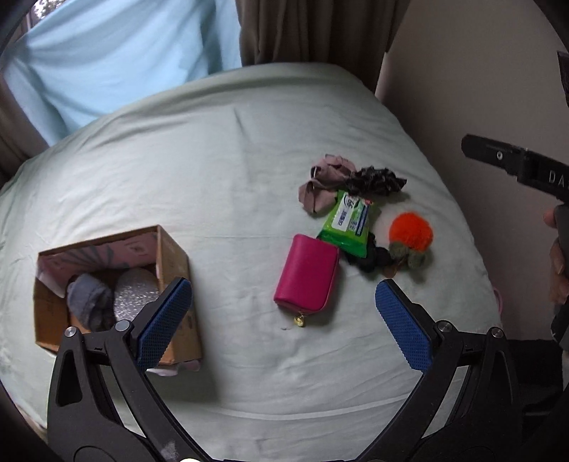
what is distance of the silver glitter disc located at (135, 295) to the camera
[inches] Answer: 10.2 in
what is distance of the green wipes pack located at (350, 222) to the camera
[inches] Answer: 12.2 in
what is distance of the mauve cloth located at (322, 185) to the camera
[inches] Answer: 14.0 in
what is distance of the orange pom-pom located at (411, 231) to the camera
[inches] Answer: 11.5 in
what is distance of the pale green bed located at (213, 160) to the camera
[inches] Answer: 16.4 in
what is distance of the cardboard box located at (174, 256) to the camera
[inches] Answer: 10.1 in
